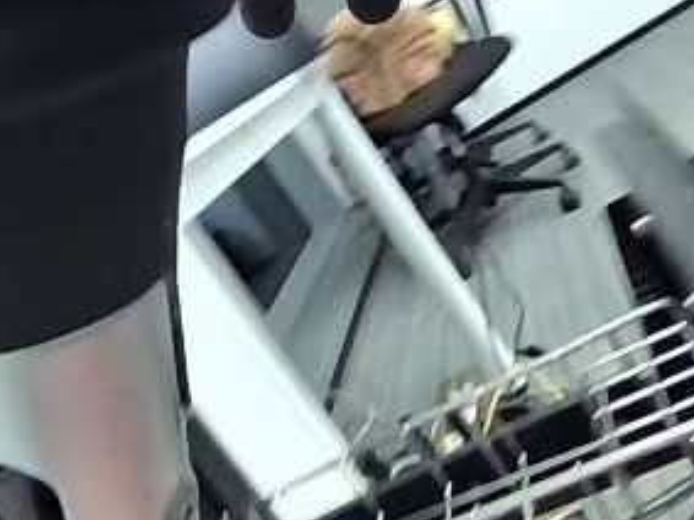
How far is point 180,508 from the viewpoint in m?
0.107

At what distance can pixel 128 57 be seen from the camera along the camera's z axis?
56mm

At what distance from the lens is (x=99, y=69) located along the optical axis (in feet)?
0.181

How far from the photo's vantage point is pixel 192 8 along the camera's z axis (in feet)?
0.196

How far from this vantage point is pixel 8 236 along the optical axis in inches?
2.51

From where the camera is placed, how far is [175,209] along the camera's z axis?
0.258 feet

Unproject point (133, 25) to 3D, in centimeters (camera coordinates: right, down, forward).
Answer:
(-1.7, -1.8, 5.5)

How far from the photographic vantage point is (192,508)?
0.110 m

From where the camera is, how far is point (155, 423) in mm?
94

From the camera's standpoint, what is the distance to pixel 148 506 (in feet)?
0.329
